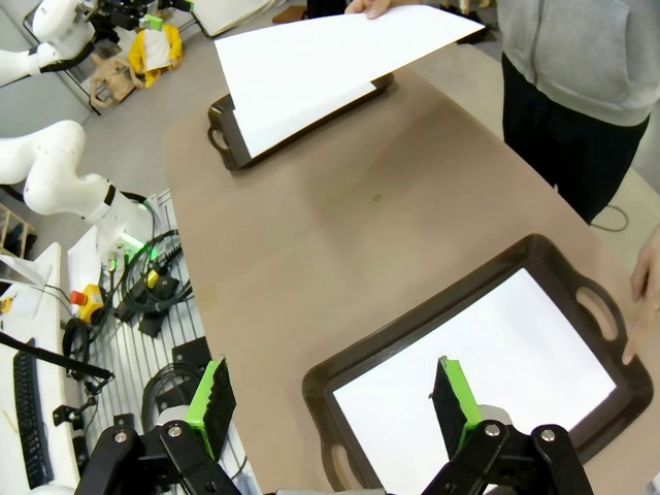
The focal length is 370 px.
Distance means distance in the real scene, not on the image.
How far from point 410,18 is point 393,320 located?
41.6 cm

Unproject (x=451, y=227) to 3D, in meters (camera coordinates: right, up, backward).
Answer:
(0.175, 0.047, -0.536)

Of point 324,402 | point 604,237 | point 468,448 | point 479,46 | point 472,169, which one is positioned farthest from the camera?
point 479,46

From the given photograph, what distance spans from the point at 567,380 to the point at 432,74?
2.076 metres

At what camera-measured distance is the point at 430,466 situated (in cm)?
39.2

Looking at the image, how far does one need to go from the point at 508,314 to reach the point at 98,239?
0.970 m

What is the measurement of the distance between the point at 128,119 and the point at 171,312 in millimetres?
3142

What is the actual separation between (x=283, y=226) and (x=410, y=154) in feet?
0.834

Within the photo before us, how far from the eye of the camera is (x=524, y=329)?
1.417 feet

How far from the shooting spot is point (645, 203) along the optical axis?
126.2 cm

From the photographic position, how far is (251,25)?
313.7 centimetres

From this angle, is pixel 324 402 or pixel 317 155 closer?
pixel 324 402

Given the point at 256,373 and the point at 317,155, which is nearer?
the point at 256,373

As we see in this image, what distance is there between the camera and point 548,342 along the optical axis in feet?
1.357

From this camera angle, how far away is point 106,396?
0.763m

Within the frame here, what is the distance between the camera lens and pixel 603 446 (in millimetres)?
313

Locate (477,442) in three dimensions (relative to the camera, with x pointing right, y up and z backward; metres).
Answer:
(0.037, -0.048, -0.084)

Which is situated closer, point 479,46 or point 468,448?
point 468,448

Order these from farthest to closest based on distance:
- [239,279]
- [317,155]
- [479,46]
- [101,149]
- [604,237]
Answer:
[101,149] > [479,46] > [604,237] > [317,155] > [239,279]

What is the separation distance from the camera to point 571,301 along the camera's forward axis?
0.423 meters

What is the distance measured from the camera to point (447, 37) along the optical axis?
36.9 cm

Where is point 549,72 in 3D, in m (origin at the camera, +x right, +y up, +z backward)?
(0.372, 0.321, -0.510)

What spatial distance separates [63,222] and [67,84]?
6.303 ft
